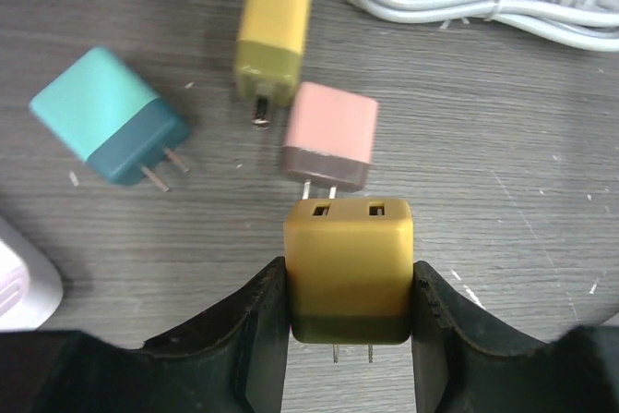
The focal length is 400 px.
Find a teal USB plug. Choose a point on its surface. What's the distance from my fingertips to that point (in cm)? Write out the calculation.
Where the fingertips would meet: at (347, 272), depth ≈ 14.9 cm
Teal USB plug: at (100, 108), depth ≈ 16.2 cm
Ahead = object depth − fingertip depth = 16.2 − 14.9 = 1.3 cm
Right of the fingertips ≈ -10.2 cm
Down from the fingertips ≈ -6.5 cm
Total distance = √(ahead² + right² + down²) = √(1.3² + (-10.2)² + (-6.5)²) = 12.2 cm
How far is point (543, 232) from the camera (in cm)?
23.9
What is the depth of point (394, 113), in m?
0.217
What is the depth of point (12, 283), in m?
0.161
